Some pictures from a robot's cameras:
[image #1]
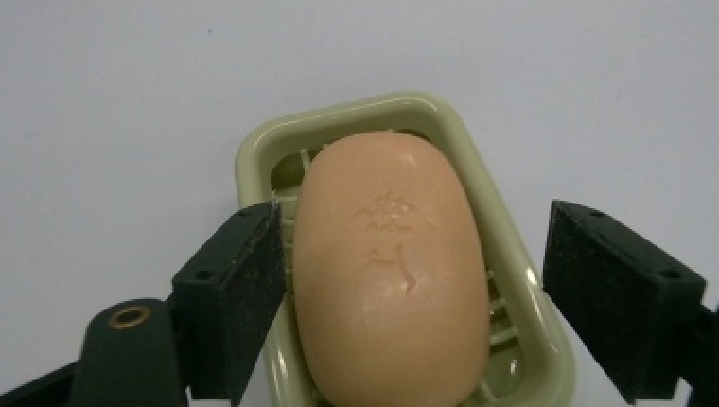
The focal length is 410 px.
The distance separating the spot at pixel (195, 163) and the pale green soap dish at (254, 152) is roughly 50 mm.
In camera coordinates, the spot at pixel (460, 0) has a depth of 230 mm.
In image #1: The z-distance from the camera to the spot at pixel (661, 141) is 183 mm.
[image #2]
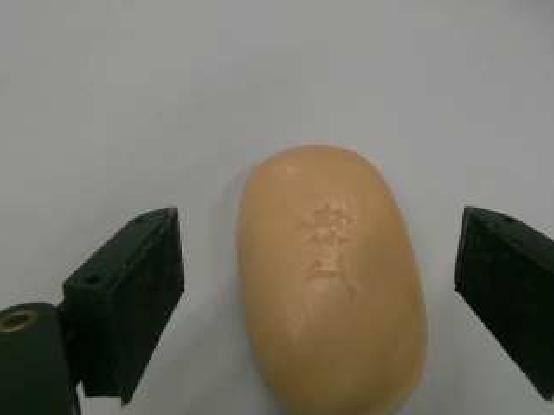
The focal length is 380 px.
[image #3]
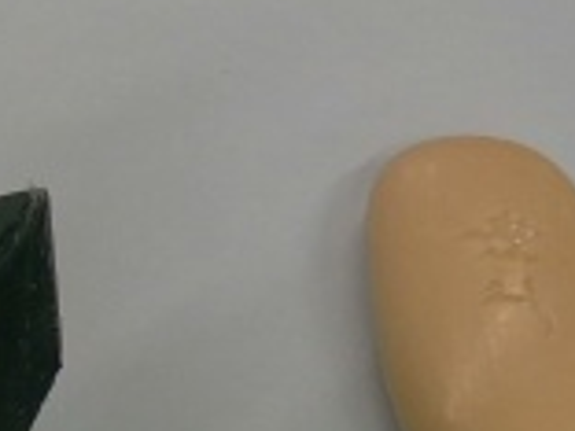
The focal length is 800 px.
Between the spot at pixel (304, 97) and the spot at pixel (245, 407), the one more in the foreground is the spot at pixel (245, 407).
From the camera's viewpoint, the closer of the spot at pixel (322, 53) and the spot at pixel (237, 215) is the spot at pixel (237, 215).
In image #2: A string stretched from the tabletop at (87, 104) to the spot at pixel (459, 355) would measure 186 mm.
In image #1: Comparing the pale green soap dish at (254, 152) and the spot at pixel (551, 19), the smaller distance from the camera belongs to the pale green soap dish at (254, 152).
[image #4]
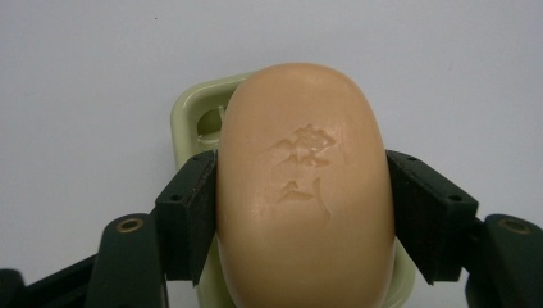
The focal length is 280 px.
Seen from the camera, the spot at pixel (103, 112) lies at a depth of 174 mm.
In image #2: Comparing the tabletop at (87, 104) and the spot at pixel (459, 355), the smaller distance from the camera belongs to the spot at pixel (459, 355).
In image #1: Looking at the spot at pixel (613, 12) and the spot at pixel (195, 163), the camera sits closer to the spot at pixel (195, 163).
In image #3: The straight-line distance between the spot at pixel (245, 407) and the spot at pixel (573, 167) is 115 mm.
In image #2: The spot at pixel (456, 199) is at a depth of 152 mm.
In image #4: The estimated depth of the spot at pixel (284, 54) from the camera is 192 mm.
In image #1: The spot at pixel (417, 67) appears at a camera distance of 207 mm.
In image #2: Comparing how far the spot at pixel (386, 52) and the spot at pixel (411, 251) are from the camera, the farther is the spot at pixel (386, 52).
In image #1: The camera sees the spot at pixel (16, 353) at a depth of 150 mm.
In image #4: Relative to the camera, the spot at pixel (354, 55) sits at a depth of 191 mm.
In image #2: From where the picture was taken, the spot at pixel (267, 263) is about 119 mm away.
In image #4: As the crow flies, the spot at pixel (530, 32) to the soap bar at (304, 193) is 238 mm.
